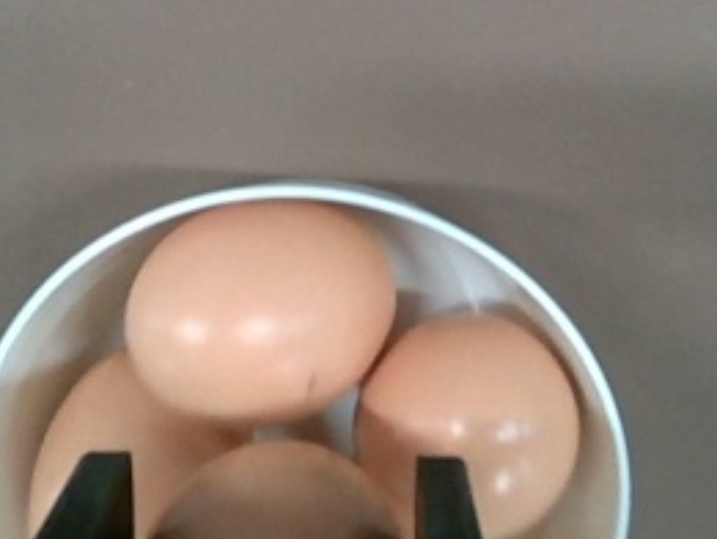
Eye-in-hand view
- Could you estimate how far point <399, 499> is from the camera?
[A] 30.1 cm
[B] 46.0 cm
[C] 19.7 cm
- [C]
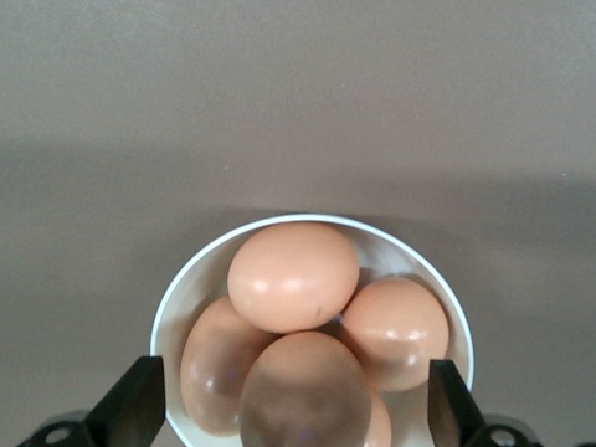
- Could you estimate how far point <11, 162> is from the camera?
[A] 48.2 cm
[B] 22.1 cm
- [B]
